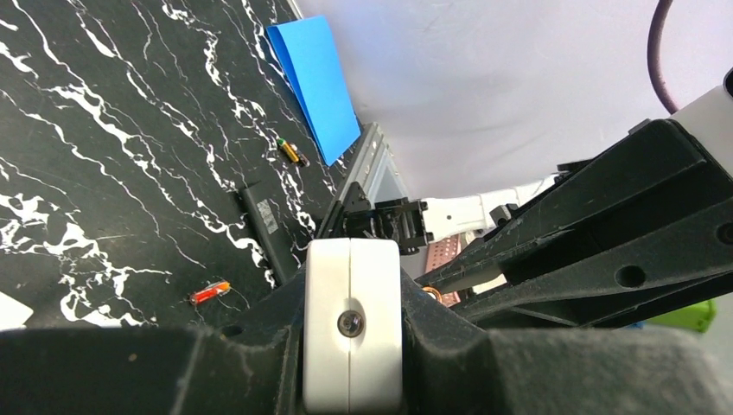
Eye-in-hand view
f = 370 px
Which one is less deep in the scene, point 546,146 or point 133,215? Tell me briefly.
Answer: Looking at point 546,146 and point 133,215, what sits nearer the lens is point 133,215.
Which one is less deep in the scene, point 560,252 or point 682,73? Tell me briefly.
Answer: Looking at point 560,252 and point 682,73, what sits nearer the lens is point 560,252.
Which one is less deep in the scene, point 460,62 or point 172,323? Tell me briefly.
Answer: Looking at point 460,62 and point 172,323, what sits nearer the lens is point 172,323.
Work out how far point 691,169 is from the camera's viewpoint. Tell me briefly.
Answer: Along the camera's viewing axis, point 691,169 is 13.7 cm out.
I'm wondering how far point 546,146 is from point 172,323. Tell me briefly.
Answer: Point 546,146 lies at a distance from point 172,323 of about 72.1 cm.
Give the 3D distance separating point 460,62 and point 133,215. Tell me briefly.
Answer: The vector from point 460,62 to point 133,215 has a length of 58.1 cm.
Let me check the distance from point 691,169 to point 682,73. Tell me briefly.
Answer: The vector from point 691,169 to point 682,73 has a length of 64.3 cm.
